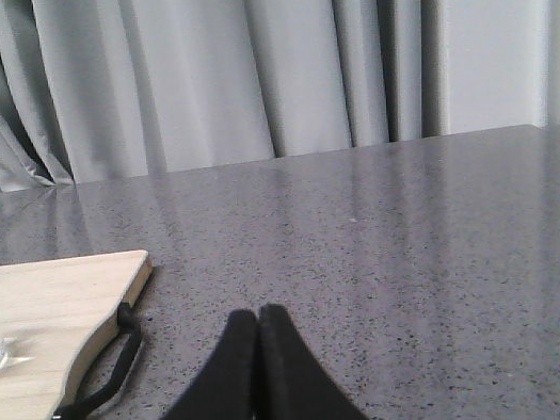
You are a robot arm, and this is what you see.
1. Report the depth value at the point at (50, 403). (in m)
Approx. 0.25 m
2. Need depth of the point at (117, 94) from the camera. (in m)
Approx. 0.74 m
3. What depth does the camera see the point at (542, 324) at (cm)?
Approx. 30 cm
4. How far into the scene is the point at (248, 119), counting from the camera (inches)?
Approx. 29 in
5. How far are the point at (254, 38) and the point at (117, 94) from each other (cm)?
Approx. 21 cm
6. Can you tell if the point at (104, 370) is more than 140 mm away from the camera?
Yes
